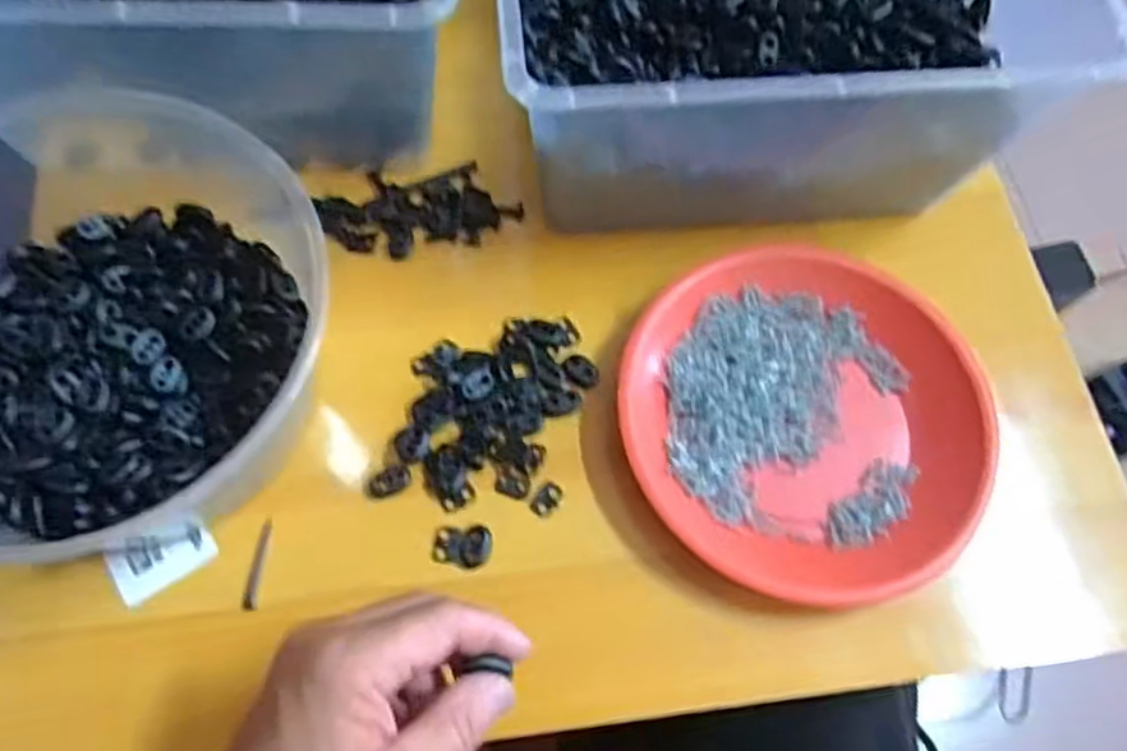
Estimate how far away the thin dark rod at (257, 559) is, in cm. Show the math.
Edge pixels: (266, 521), (248, 611)
Physical size ≈ 4.6 cm
Size in pixels = √((266 − 248)² + (611 − 521)²) = 92 px
Focal length ≈ 820 px
Depth = focal length × physical size ÷ size in pixels = 820 × 4.6 ÷ 92 = 41.0 cm
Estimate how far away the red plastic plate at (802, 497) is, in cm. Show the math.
Edge pixels: (618, 425), (998, 425)
Physical size ≈ 20.2 cm
Size in pixels = 998 − 618 = 380 px
Depth = focal length × physical size ÷ size in pixels = 820 × 20.2 ÷ 380 = 43.6 cm
